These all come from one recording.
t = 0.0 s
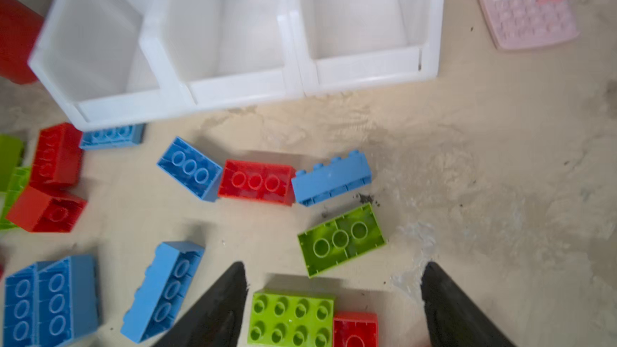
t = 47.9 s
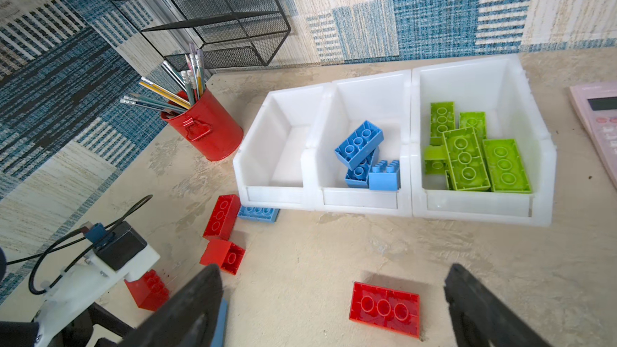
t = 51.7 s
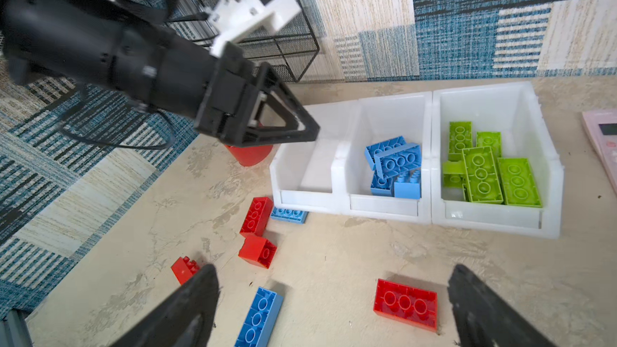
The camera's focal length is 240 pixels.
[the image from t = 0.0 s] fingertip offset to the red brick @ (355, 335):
Right by 2 cm, down by 10 cm and forward by 3 cm.
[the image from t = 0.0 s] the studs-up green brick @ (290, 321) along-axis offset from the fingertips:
4 cm.
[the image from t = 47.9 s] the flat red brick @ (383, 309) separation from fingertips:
17 cm.
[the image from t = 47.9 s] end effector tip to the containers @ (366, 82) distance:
30 cm.
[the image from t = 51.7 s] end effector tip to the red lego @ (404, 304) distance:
21 cm.
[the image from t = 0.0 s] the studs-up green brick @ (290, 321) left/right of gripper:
Left.
